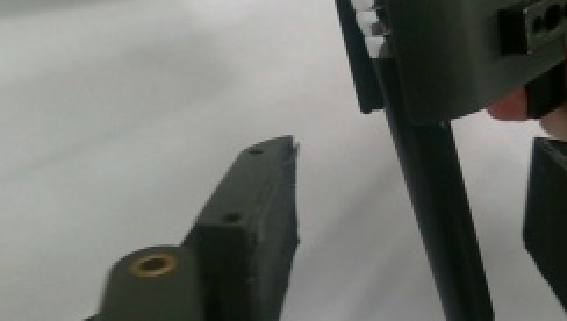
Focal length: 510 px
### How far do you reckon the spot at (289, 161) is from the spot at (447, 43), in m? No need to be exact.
0.04 meters

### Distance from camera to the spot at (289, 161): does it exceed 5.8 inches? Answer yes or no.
No

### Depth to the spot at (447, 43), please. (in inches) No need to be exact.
3 inches

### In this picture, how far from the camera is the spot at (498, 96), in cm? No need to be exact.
9 centimeters

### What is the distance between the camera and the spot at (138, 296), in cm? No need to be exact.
7 centimeters

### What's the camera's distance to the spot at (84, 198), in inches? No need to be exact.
7 inches

